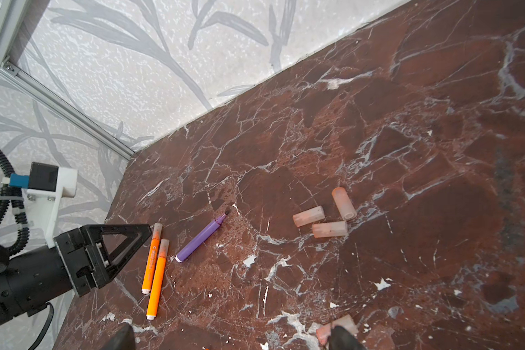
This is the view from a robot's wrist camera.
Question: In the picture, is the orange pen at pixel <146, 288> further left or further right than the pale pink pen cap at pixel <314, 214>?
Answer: left

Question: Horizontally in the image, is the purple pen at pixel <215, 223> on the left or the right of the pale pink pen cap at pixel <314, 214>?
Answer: left

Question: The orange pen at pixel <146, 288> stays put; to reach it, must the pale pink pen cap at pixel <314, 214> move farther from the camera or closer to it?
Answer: farther

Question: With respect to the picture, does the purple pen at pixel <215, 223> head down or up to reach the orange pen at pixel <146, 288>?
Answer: down

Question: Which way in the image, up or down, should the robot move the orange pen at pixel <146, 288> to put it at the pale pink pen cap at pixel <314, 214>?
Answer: up

